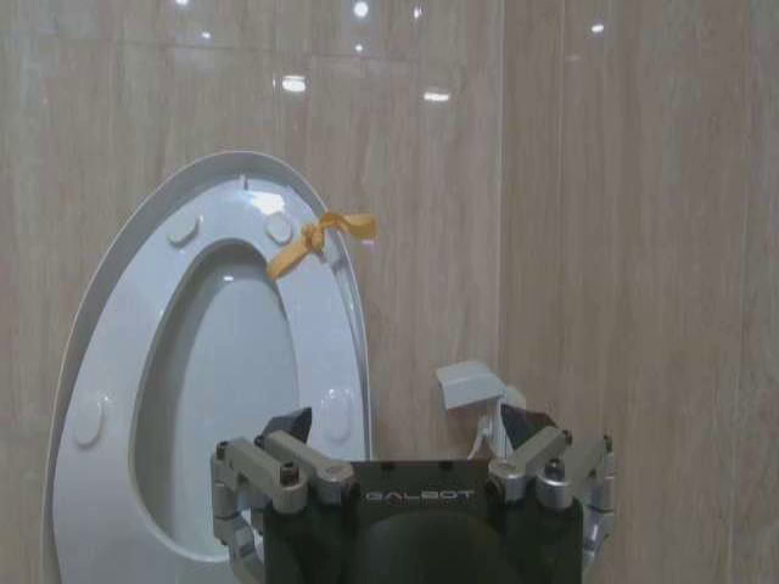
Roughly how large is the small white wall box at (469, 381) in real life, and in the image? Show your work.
Actual size ~ 10.5 cm
Edges: (441, 388), (496, 376)
Apparent size = sqrt((496 - 441)**2 + (388 - 376)**2) = 56 px
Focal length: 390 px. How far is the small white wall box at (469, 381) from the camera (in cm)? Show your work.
Distance = focal length * actual size / apparent size = 390 * 10.5 / 56 = 73.1 cm
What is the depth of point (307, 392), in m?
0.48
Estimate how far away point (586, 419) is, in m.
0.51
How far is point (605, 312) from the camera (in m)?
0.48
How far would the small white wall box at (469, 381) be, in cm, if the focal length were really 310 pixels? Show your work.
Distance = focal length * actual size / apparent size = 310 * 10.5 / 56 = 58.1 cm
